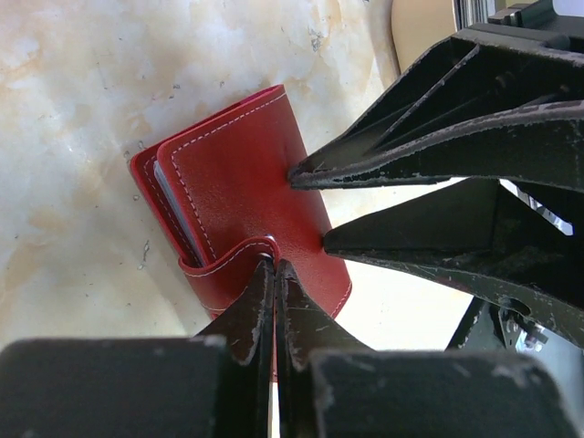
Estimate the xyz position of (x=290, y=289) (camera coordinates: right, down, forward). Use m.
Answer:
(-0.001, 0.020, 0.112)

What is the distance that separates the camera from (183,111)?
0.156m

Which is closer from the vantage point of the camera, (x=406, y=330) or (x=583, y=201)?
(x=583, y=201)

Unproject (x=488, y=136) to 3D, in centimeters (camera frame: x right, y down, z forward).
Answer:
(4.8, -2.0, 9.9)

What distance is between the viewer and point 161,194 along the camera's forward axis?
0.136 m

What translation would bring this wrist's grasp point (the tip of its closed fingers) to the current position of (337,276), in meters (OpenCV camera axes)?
(0.028, 0.008, 0.038)

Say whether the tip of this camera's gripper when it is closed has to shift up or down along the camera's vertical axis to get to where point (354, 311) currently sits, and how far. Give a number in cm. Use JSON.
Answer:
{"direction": "down", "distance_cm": 3.7}

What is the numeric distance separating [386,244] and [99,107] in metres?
0.117

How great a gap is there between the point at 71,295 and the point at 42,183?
0.125 feet

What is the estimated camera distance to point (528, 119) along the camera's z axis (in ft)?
0.290

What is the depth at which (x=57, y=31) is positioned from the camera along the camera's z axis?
0.403 ft

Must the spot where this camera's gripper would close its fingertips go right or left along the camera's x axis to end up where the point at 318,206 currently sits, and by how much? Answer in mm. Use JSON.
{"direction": "right", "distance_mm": 19}

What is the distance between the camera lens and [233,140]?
0.142 meters

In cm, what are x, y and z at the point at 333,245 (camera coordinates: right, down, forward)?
(1.8, 1.1, 17.1)

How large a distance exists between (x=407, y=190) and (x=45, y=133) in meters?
0.222

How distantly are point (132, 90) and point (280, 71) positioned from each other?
0.253 feet

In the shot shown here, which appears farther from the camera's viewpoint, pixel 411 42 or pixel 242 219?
pixel 411 42

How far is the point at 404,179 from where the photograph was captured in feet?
0.409

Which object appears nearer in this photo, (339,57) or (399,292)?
(339,57)

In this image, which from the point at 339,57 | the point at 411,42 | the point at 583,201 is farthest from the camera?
the point at 411,42

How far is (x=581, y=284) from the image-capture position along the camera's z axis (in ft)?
0.373

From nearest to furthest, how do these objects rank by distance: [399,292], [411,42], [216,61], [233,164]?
[233,164]
[216,61]
[411,42]
[399,292]

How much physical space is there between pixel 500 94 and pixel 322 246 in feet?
0.298

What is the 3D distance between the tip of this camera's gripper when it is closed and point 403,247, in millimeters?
50

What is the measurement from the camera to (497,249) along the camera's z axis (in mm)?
133

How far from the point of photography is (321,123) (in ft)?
0.703

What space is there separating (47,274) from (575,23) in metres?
0.179
